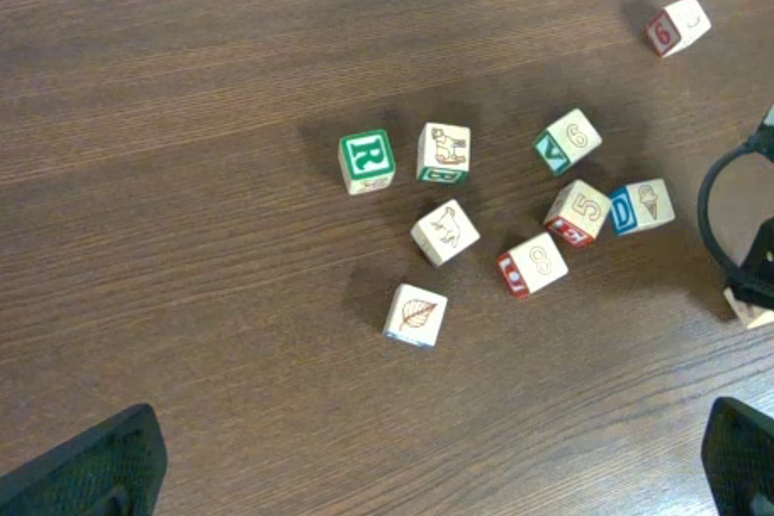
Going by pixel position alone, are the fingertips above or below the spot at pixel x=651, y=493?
above

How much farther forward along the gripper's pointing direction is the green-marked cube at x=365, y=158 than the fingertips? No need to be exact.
26 cm

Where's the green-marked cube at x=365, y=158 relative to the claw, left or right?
left

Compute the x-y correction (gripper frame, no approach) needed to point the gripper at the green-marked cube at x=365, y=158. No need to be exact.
left: 5 cm; down: 4 cm

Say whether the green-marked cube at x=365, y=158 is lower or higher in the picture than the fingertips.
higher

